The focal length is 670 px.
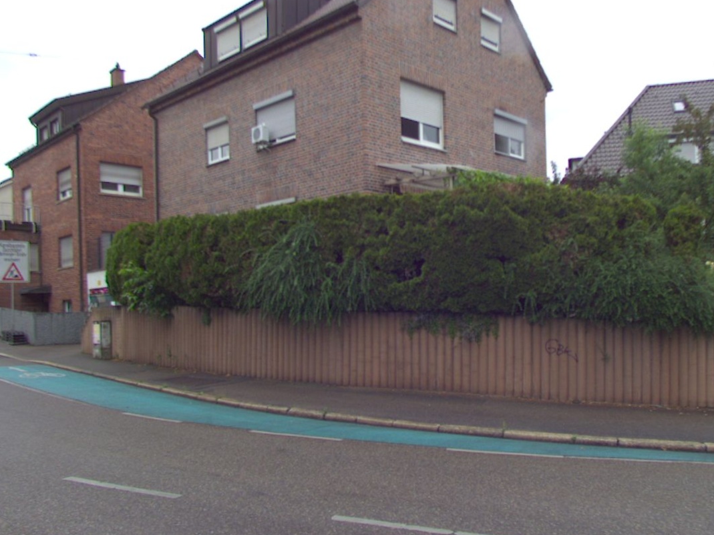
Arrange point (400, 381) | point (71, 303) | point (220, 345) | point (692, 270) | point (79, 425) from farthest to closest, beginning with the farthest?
1. point (71, 303)
2. point (220, 345)
3. point (400, 381)
4. point (692, 270)
5. point (79, 425)

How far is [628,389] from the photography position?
40.7 ft

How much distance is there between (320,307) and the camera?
14.2m

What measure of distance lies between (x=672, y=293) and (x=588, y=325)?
5.41ft

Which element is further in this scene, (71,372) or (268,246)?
(71,372)

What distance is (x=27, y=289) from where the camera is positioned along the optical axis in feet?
105

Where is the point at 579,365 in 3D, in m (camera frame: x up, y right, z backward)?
(-1.86, 4.32, -12.56)

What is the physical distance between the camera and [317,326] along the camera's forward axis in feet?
47.2

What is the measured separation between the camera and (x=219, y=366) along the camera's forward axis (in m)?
16.5

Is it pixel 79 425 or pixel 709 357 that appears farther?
pixel 709 357

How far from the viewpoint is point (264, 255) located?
14.7 metres

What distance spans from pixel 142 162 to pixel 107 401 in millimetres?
18531

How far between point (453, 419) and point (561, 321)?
11.2 ft

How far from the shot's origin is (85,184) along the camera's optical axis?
93.1 ft

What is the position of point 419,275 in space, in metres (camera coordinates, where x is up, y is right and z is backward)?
(-0.15, 1.32, -13.78)

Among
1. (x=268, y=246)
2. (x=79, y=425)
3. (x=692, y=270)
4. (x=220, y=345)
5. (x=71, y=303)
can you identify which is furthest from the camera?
(x=71, y=303)

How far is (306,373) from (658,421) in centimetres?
735

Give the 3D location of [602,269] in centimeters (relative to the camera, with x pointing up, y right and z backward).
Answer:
(-3, 459, -1210)

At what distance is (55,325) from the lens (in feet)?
89.1

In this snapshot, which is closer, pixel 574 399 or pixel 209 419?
pixel 209 419

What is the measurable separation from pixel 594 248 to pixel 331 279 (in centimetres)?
527

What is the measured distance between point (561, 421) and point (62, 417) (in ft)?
26.3

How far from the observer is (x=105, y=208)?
28.8m
